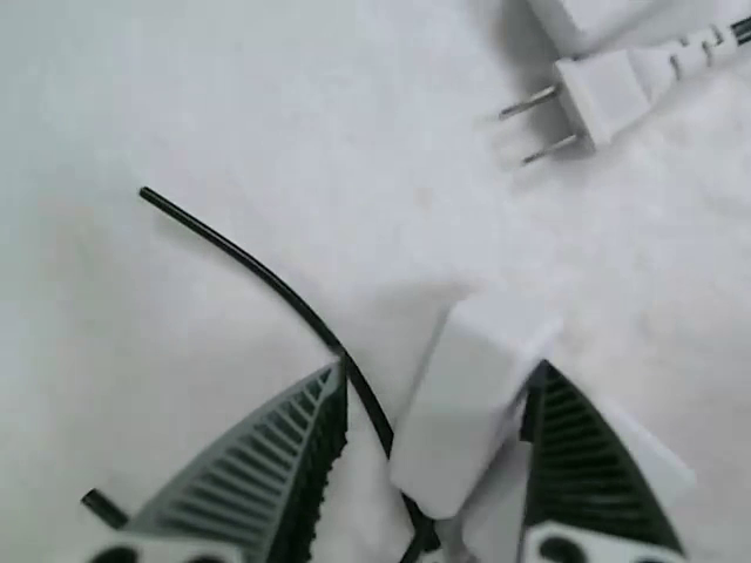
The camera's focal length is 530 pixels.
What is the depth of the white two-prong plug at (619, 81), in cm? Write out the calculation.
Real span: about 1.7 cm
Opposite edges: (613, 51), (630, 127)
Span in pixels = sqrt((630 - 613)^2 + (127 - 51)^2) = 78 px
Depth = focal length * real span / span in pixels = 530 * 1.7 / 78 = 11.6 cm
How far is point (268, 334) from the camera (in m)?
0.145
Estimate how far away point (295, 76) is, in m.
0.137
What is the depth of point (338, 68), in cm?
13.5
